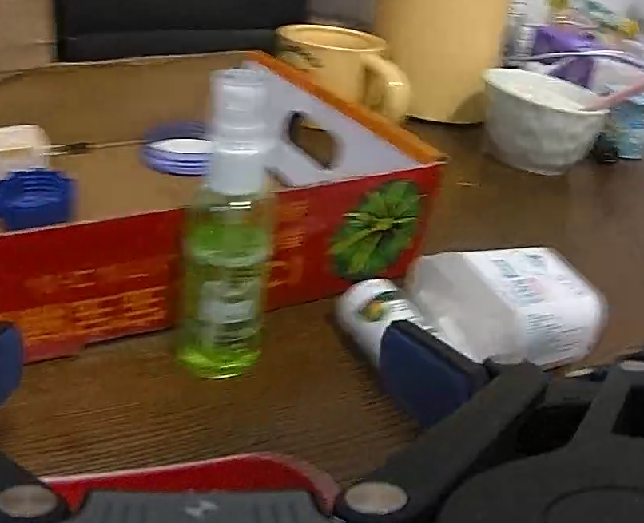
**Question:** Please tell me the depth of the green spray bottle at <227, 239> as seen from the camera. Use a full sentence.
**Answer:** The green spray bottle at <227, 239> lies at roughly 8.3 inches from the camera.

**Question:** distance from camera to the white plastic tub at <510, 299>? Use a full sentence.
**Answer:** The z-distance from the camera to the white plastic tub at <510, 299> is 10.2 inches.

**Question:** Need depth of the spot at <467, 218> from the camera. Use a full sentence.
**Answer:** Along the camera's viewing axis, the spot at <467, 218> is 16.4 inches out.

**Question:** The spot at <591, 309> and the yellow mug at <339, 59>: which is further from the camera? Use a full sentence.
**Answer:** Ranking the spot at <591, 309> and the yellow mug at <339, 59> by depth, the farther comes out as the yellow mug at <339, 59>.

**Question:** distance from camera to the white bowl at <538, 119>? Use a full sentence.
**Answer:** Along the camera's viewing axis, the white bowl at <538, 119> is 18.2 inches out.

